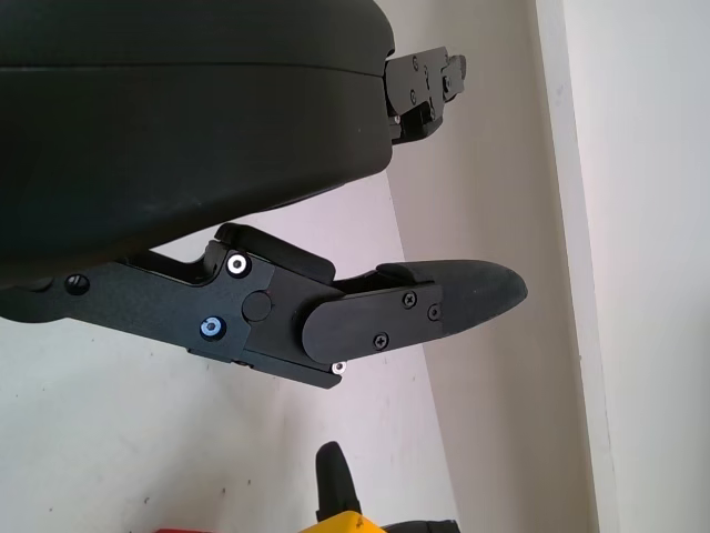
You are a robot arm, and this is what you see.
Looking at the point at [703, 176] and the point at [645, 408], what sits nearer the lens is the point at [703, 176].
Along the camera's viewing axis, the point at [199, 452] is 23.9 cm out.
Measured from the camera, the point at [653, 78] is 46.2 cm away.
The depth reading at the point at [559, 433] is 61.0 cm.
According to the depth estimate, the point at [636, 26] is 45.2 cm from the camera.
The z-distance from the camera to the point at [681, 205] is 48.9 cm.
